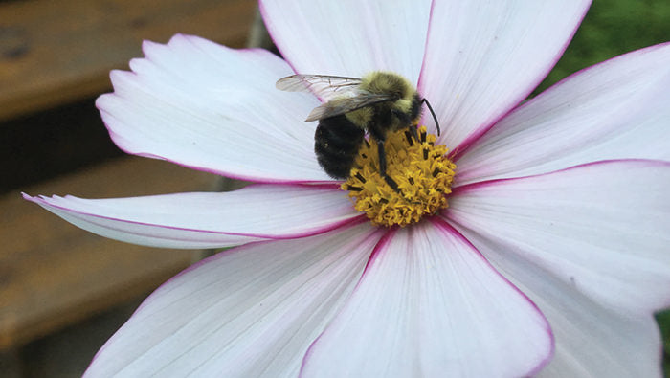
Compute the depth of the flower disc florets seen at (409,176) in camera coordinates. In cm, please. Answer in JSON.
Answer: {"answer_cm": 13.2}
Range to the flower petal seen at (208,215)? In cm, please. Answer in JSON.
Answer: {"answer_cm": 12.8}
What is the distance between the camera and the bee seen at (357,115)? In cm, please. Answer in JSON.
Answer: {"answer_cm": 13.3}
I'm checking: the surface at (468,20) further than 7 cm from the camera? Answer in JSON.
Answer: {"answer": true}
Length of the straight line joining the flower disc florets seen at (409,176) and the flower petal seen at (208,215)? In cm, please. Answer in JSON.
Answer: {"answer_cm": 2.3}
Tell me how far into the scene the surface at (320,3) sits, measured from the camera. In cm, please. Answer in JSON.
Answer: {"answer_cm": 14.1}
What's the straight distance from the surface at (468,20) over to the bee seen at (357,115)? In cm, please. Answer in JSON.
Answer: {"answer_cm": 1.6}
